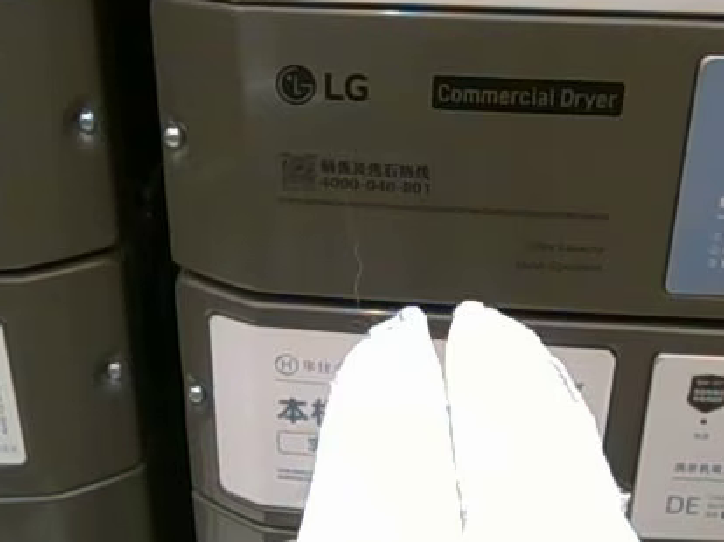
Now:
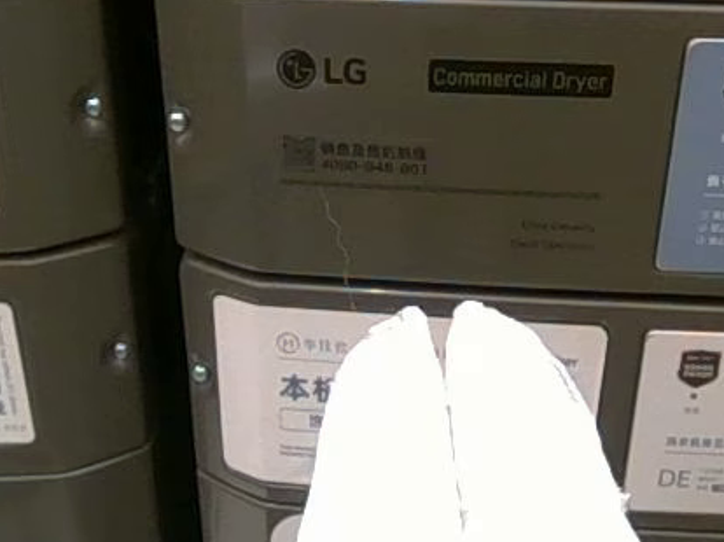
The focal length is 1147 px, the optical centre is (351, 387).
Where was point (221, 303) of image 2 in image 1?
[217, 323]
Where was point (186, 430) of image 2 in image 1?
[182, 453]
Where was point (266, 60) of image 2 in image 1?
[264, 75]
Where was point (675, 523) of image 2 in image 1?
out of view
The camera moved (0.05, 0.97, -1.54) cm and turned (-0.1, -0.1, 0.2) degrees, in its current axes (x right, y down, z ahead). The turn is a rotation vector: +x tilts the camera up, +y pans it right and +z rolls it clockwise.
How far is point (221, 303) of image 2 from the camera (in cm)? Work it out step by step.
Same point in image 1: (217, 323)
Lens distortion: small
Corrected for the turn = (217, 323) rotated by (0.1, 0.1, -0.2) degrees = (219, 321)
Disparity in y = 321 - 303 = 18 px
Pixels from centre = 321 - 387 = -66 px
Depth = (focal length × move down - pixels from centre × move ahead) / disparity = (1147 × 0.97 - (-66) × (-1.54)) / 18 = (1112.59 - 101.64) / 18 = 1010.95 / 18 = 56.2 cm
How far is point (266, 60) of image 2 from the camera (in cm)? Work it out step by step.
Same point in image 1: (264, 75)
Lens distortion: small
Corrected for the turn = (264, 75) rotated by (0.1, 0.1, -0.2) degrees = (265, 73)
Disparity in y = 73 - 60 = 13 px
Pixels from centre = 73 - 387 = -314 px
Depth = (focal length × move down - pixels from centre × move ahead) / disparity = (1147 × 0.97 - (-314) × (-1.54)) / 13 = (1112.59 - 483.56) / 13 = 629.03 / 13 = 48.4 cm
